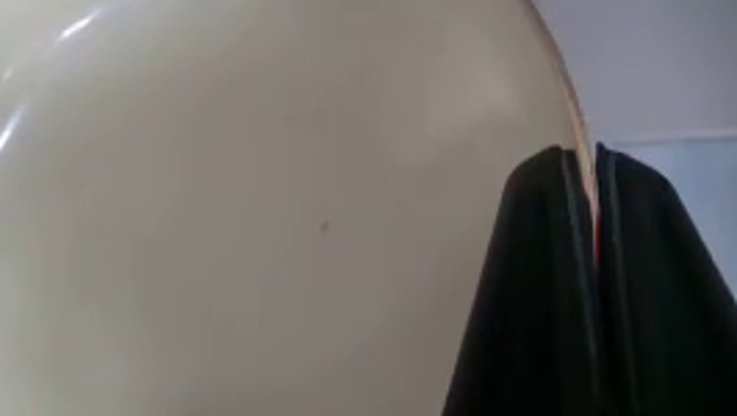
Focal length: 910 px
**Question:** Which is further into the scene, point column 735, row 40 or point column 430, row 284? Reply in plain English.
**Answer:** The more distant is point column 735, row 40.

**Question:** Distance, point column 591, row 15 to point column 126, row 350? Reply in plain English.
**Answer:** I get 523 mm.

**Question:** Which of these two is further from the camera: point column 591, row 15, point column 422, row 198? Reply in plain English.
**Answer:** Point column 591, row 15 is further away.

